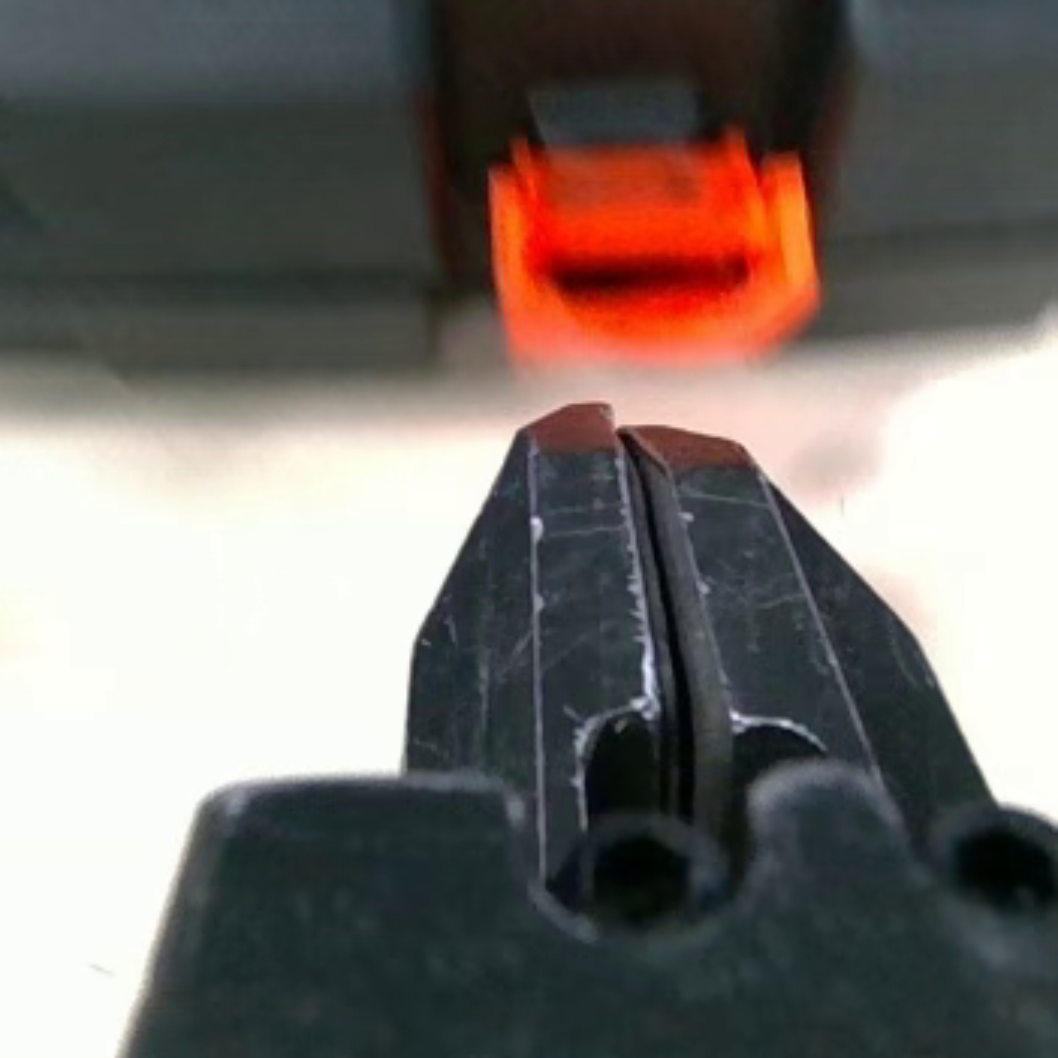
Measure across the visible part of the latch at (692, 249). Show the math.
Real size: about 3.1 cm
Edge pixels: (491, 261), (813, 243)
Size in the image = sqrt((813 - 491)^2 + (261 - 243)^2) = 323 px
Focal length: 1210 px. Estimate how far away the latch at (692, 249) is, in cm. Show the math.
Distance from the camera = focal length * real size / size in the image = 1210 * 3.1 / 323 = 11.6 cm
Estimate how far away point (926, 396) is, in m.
0.159
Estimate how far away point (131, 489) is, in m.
0.151
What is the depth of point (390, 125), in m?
0.105
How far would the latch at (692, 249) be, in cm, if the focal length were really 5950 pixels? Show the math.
Distance from the camera = focal length * real size / size in the image = 5950 * 3.1 / 323 = 57.1 cm
